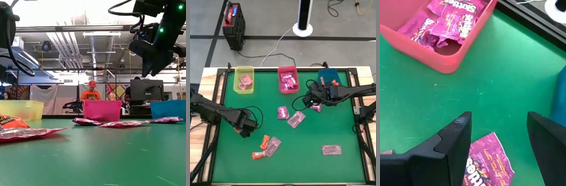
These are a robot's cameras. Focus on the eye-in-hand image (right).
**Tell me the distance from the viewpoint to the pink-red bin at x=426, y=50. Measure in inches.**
I'd estimate 7.8 inches.

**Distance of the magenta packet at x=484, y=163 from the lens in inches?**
It's about 8.5 inches away.

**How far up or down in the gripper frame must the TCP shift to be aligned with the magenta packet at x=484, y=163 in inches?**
Moving 4.1 inches down aligns it.

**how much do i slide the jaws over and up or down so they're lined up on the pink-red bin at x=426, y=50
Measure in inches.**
Shift it 3.3 inches left and 1.3 inches up.

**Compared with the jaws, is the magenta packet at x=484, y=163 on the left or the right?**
That's left.

